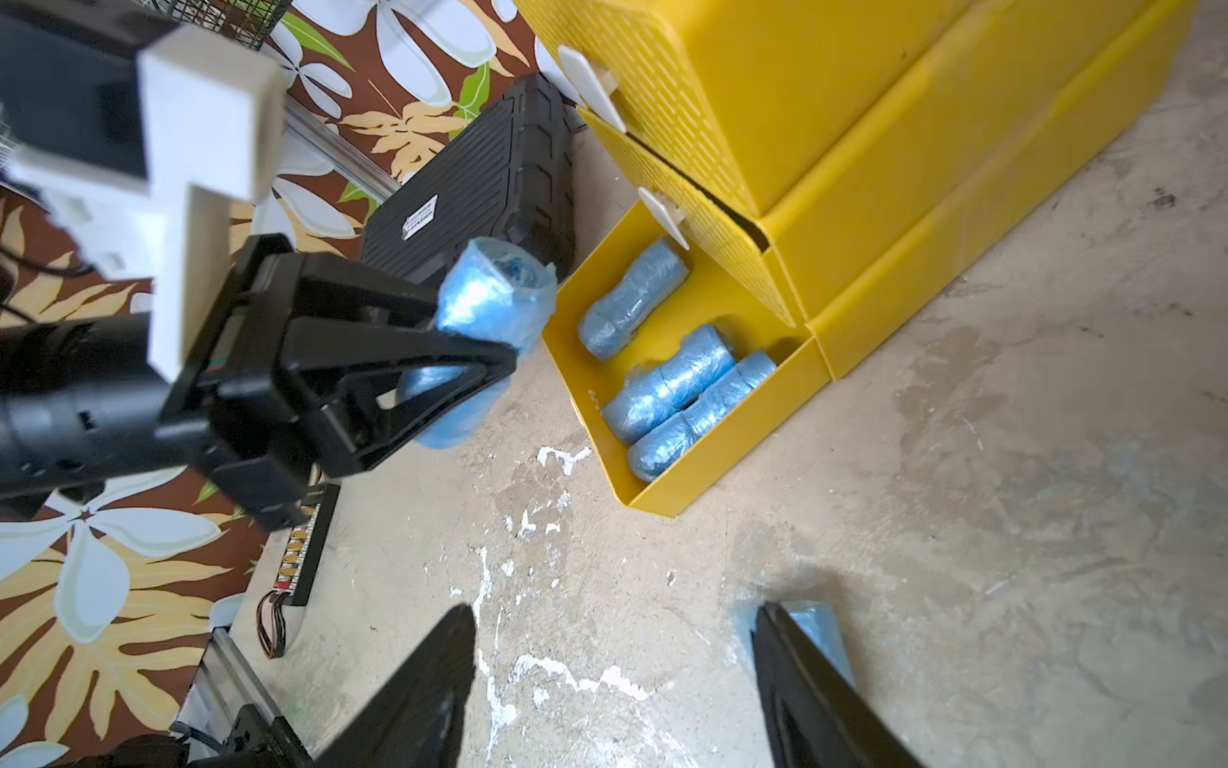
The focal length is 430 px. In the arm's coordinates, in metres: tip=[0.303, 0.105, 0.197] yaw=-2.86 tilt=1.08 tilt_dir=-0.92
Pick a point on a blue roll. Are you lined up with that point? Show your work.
Blue roll: pixel (611, 321)
Spot straight below the gripper: (809, 636)
Error right in the image ≈ -0.102 m
Error up in the image ≈ 0.210 m
Image right, in the arm's axes = (cos(yaw), sin(yaw)) = (cos(-2.86), sin(-2.86)) = (-0.961, -0.278)
Image up, in the arm's axes = (-sin(yaw), cos(yaw)) = (0.278, -0.961)
Move = error right × image right + error up × image up = -0.102 × (-0.961, -0.278) + 0.210 × (0.278, -0.961) = (0.156, -0.173) m
New position = tip + move = (0.303, 0.105) + (0.156, -0.173) = (0.459, -0.068) m
Distance to move = √(0.156² + (-0.173)²) = 0.233 m
Lined up (within 0.02 m)? 0.233 ≥ 0.02, so no
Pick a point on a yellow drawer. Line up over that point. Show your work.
Yellow drawer: pixel (748, 84)
Spot straight below the gripper: (809, 636)
Error right in the image ≈ 0.054 m, after correcting for the viewing angle (in raw pixels, the point is left of the landing spot)
Error up in the image ≈ 0.118 m
Image right, in the arm's axes = (cos(yaw), sin(yaw)) = (cos(-2.86), sin(-2.86)) = (-0.961, -0.278)
Image up, in the arm's axes = (-sin(yaw), cos(yaw)) = (0.278, -0.961)
Move = error right × image right + error up × image up = 0.054 × (-0.961, -0.278) + 0.118 × (0.278, -0.961) = (-0.019, -0.128) m
New position = tip + move = (0.303, 0.105) + (-0.019, -0.128) = (0.284, -0.023) m
Distance to move = √((-0.019)² + (-0.128)²) = 0.129 m
Lined up before moving (within 0.02 m)? 0.129 ≥ 0.02, so no
